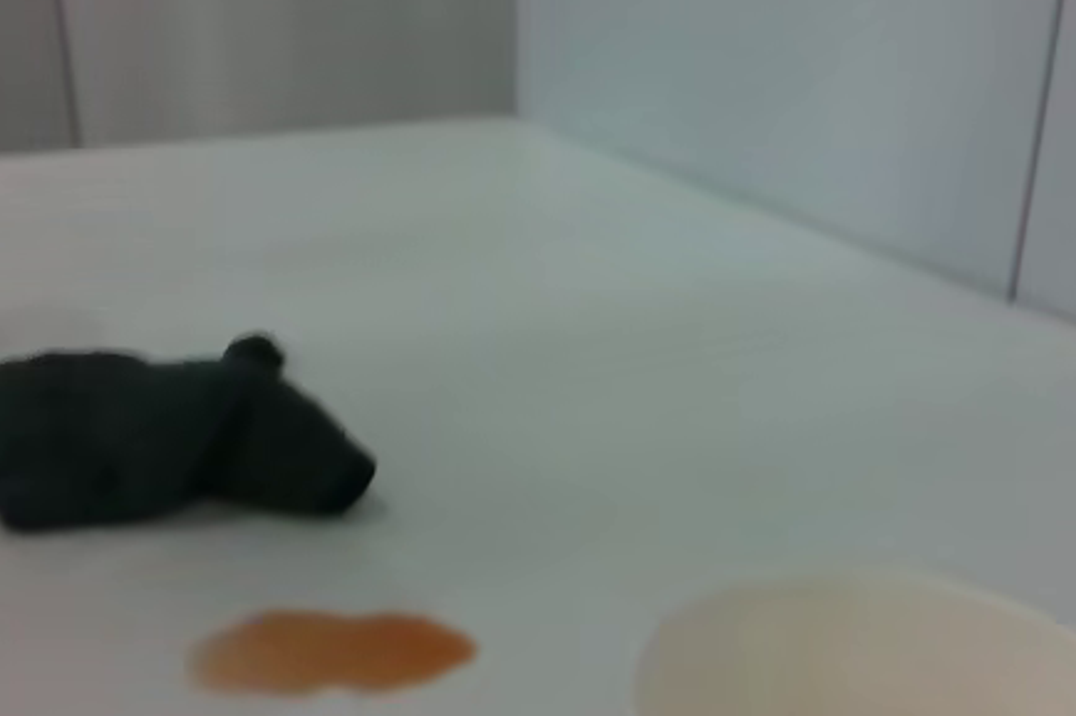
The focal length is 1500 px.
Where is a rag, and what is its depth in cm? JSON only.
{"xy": [112, 434], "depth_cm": 38.9}
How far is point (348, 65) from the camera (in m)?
1.268
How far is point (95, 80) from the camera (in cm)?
170.2
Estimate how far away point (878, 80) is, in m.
0.645
